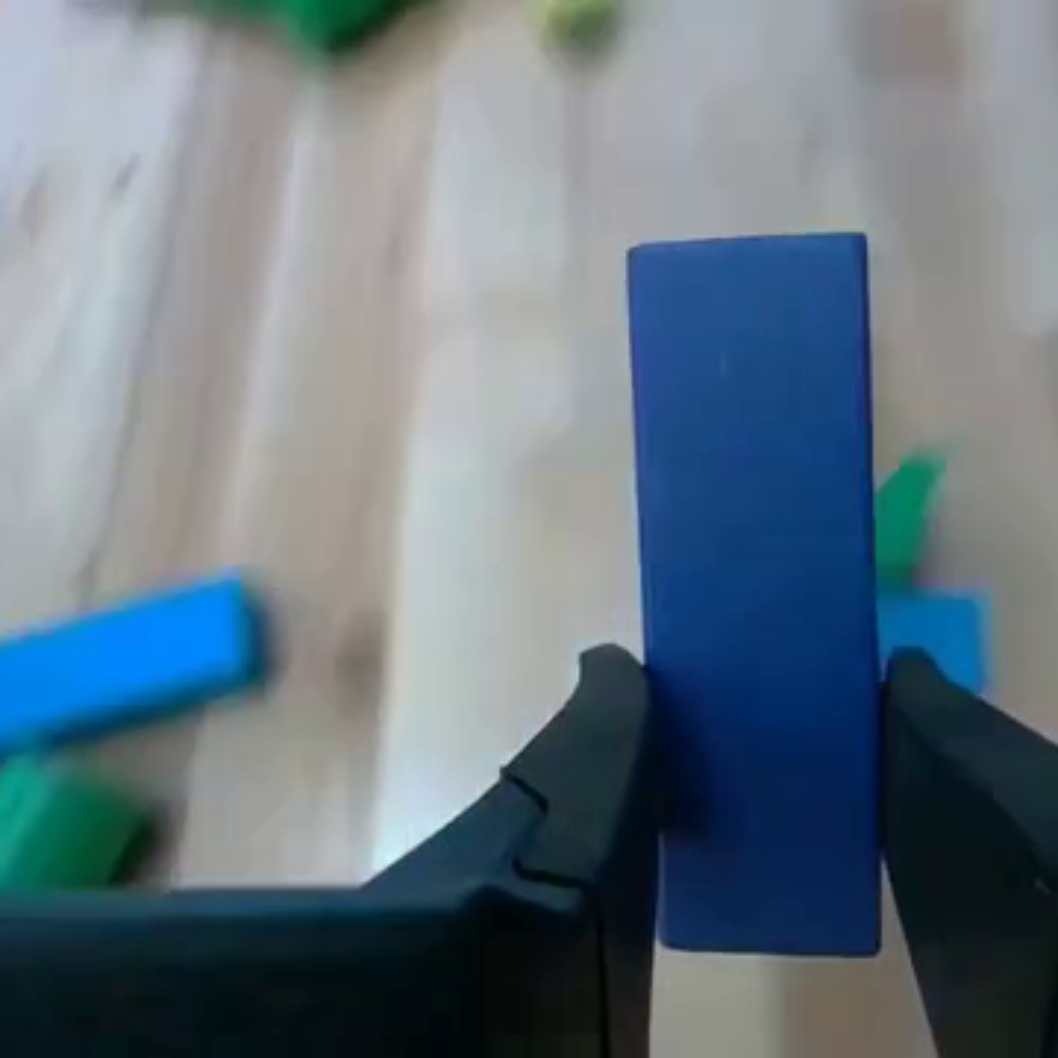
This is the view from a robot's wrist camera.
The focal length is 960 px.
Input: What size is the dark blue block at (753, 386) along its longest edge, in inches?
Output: 2.8 inches
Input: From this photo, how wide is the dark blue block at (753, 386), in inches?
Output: 0.9 inches
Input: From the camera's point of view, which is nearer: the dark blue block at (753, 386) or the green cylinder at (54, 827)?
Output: the dark blue block
